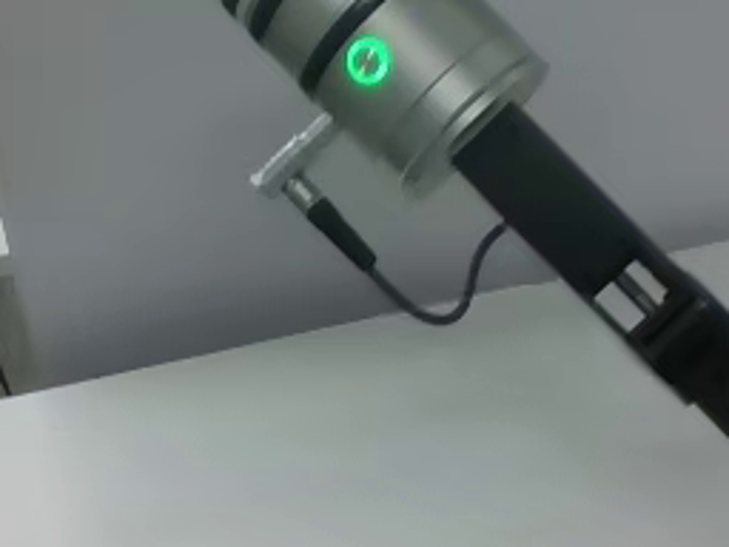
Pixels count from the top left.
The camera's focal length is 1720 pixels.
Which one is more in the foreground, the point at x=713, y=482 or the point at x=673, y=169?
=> point at x=713, y=482
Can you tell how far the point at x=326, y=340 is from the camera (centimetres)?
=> 81.3
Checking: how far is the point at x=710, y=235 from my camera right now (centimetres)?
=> 85.8
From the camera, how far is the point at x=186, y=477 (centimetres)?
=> 69.8
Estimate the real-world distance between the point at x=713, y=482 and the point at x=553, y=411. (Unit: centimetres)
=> 9.2
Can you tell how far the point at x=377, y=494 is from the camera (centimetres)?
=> 65.5
